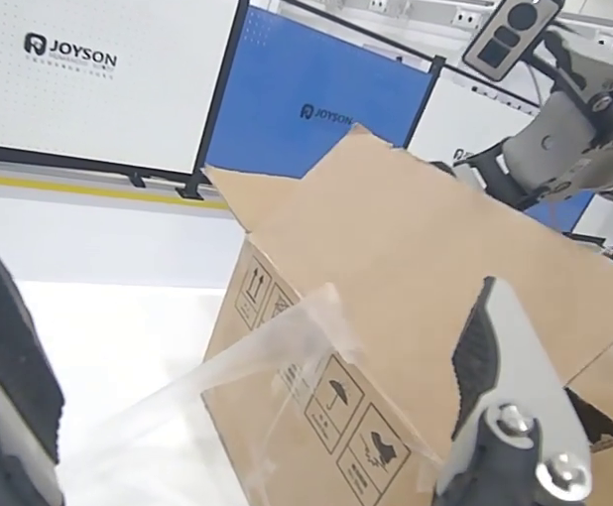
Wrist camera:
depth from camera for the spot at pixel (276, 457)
12.6 inches

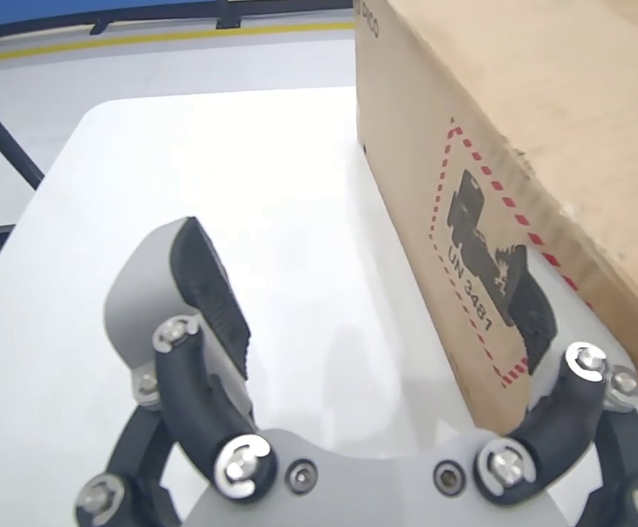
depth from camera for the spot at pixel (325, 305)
10.3 inches

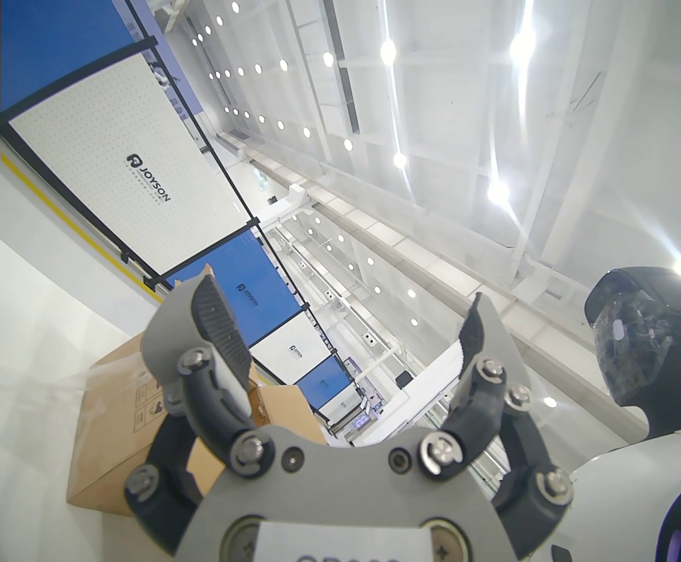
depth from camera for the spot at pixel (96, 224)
74.2 inches

